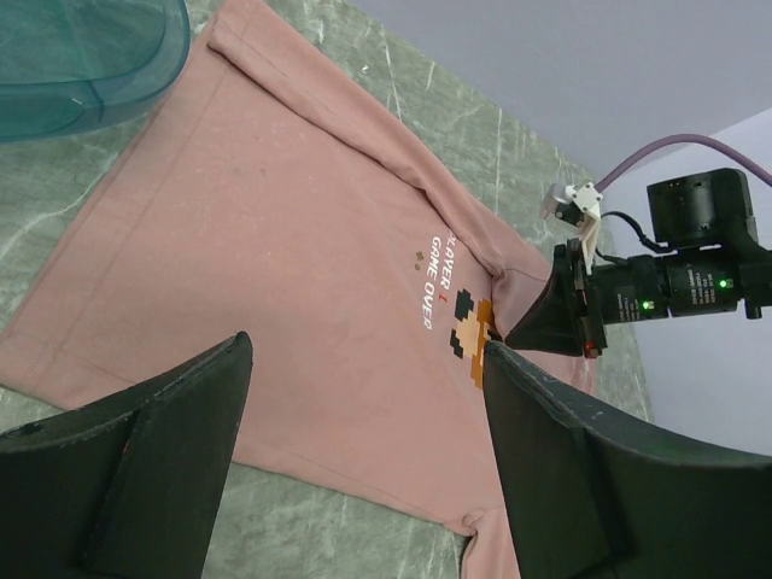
How far from the tips of my gripper is the pink cloth at (274, 210)?
Options: 10.6 inches | 20.2 inches
10.6 inches

How far from the tips of my gripper is the graphic at (473, 331)?
Options: 15.2 inches | 8.3 inches
15.2 inches

